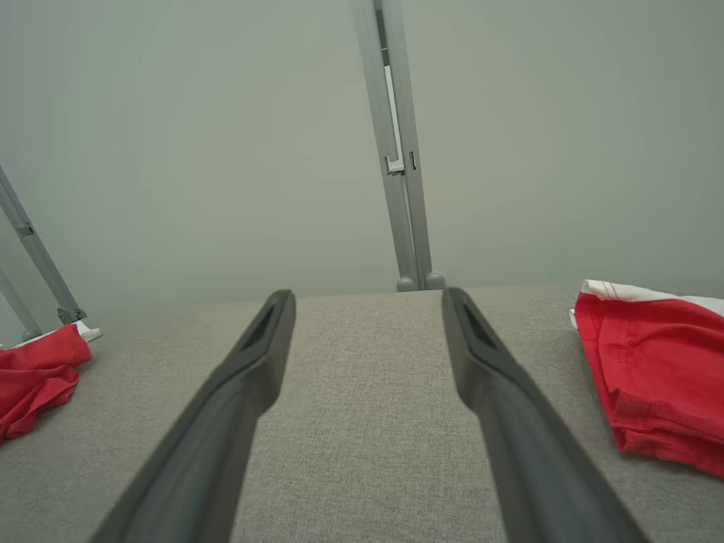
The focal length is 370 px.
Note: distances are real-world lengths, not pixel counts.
- Distance between point (204, 55) and point (671, 493) please
Answer in a sentence.
- In the real scene, point (204, 55) and point (671, 493) are separated by 804 mm, point to point.
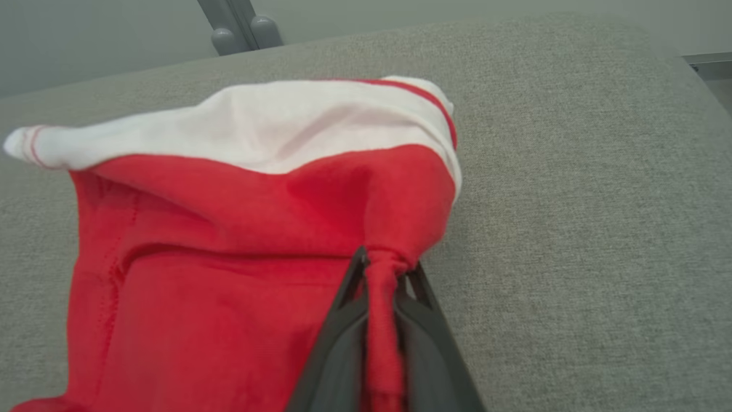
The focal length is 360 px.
- Distance between point (718, 124) and point (519, 195) please
Answer in a sentence.
- In the real scene, point (718, 124) and point (519, 195) are separated by 123 mm, point to point.
